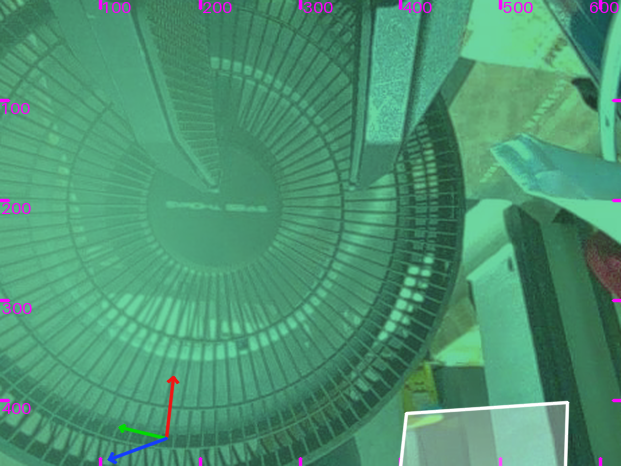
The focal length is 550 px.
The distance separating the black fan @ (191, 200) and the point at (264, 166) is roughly 4.7 cm.
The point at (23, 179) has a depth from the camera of 31.2 cm.
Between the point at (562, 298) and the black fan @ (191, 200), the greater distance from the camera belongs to the point at (562, 298).
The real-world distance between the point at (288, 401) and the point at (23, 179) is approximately 19.8 cm.
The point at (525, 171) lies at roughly 25.1 cm from the camera.
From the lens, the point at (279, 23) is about 33.1 cm away.
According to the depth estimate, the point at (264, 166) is 33.0 cm from the camera.
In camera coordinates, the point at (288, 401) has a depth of 33.1 cm.
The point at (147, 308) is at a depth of 31.7 cm.
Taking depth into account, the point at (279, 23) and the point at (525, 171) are 17.3 cm apart.
